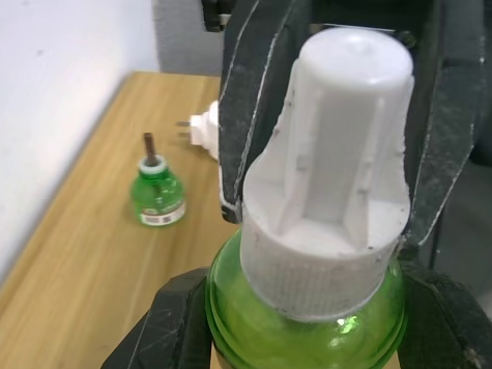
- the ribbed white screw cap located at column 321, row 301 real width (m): 0.023
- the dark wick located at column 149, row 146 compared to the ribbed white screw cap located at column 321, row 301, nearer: ribbed white screw cap
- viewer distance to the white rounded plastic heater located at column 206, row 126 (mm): 404
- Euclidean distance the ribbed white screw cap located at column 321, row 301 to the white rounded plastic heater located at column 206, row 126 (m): 0.367
